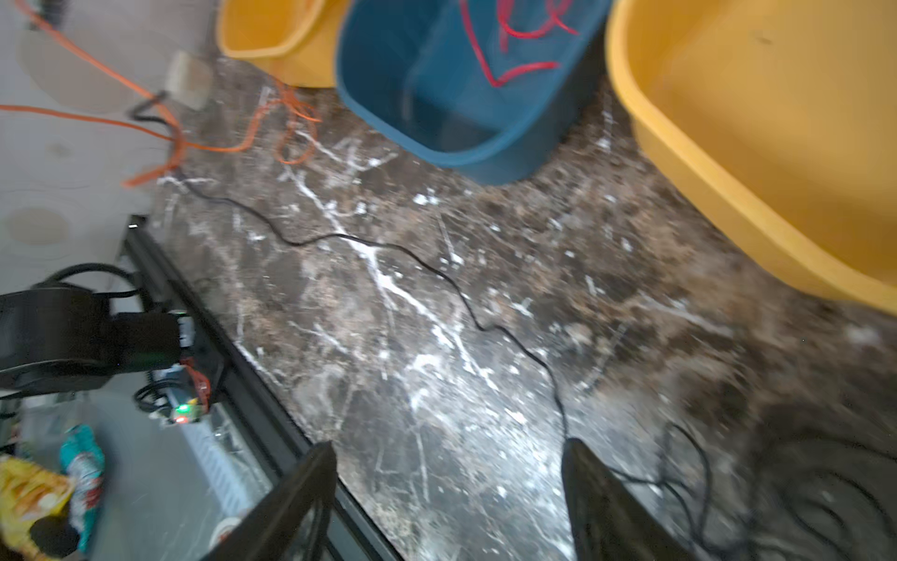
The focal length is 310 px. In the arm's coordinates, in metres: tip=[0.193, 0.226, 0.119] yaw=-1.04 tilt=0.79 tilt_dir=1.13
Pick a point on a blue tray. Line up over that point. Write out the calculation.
Blue tray: pixel (412, 82)
Spot straight below the gripper: (535, 395)
Error right in the image: about -0.084 m
Error up in the image: about 0.219 m
Image right, in the arm's axes = (cos(yaw), sin(yaw)) = (cos(-1.04), sin(-1.04)) = (0.506, -0.862)
Image up, in the arm's axes = (-sin(yaw), cos(yaw)) = (0.862, 0.506)
Move = error right * image right + error up * image up = -0.084 * (0.506, -0.862) + 0.219 * (0.862, 0.506) = (0.146, 0.183) m
New position = tip + move = (0.193, 0.226) + (0.146, 0.183) = (0.339, 0.409) m
Length of the move = sqrt(0.146^2 + 0.183^2) = 0.234 m
Lined up already (within 0.02 m)? 0.234 >= 0.02, so no
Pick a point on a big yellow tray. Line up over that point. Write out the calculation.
Big yellow tray: pixel (755, 88)
Spot straight below the gripper: (535, 395)
Error right in the image: about 0.113 m
Error up in the image: about 0.143 m
Image right, in the arm's axes = (cos(yaw), sin(yaw)) = (cos(-1.04), sin(-1.04)) = (0.506, -0.862)
Image up, in the arm's axes = (-sin(yaw), cos(yaw)) = (0.862, 0.506)
Move = error right * image right + error up * image up = 0.113 * (0.506, -0.862) + 0.143 * (0.862, 0.506) = (0.180, -0.025) m
New position = tip + move = (0.193, 0.226) + (0.180, -0.025) = (0.373, 0.201) m
Length of the move = sqrt(0.180^2 + (-0.025)^2) = 0.182 m
Lined up already (within 0.02 m)? 0.182 >= 0.02, so no
